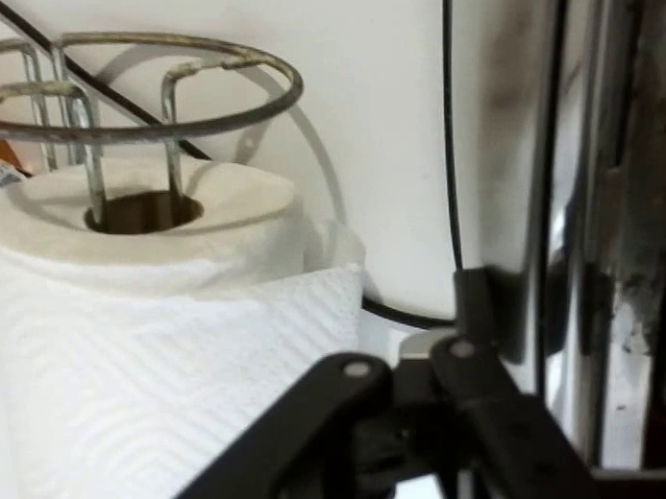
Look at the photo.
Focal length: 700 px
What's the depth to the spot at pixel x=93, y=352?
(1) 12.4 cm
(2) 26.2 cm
(2) 26.2 cm
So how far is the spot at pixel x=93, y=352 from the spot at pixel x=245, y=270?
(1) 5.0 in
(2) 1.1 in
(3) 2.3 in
(3) 2.3 in
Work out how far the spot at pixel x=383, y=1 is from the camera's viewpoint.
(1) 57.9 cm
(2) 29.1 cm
(2) 29.1 cm
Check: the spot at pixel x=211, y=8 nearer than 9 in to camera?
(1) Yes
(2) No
(2) No
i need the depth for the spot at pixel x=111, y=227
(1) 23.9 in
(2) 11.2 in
(2) 11.2 in
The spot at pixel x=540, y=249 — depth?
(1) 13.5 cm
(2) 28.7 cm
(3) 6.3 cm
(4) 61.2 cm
(1) 13.5 cm
